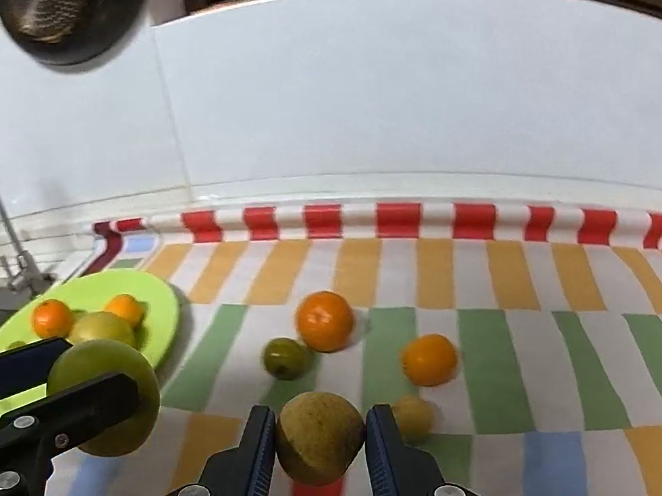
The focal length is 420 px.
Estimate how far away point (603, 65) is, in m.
0.272
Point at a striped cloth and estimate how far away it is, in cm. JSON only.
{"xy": [618, 381], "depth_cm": 23.0}
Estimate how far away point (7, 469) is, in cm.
8.3
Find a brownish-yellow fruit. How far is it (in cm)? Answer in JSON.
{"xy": [319, 437], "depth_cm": 10.9}
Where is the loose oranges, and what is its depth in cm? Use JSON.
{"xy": [326, 321], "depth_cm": 27.6}
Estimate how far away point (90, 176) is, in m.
0.450
